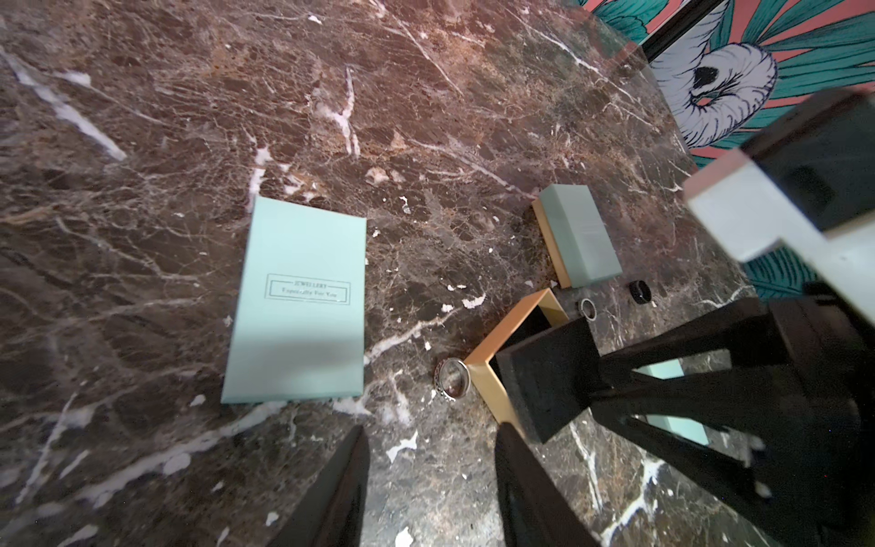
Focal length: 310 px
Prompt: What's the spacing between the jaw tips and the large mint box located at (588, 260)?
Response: 0.198 meters, roughly.

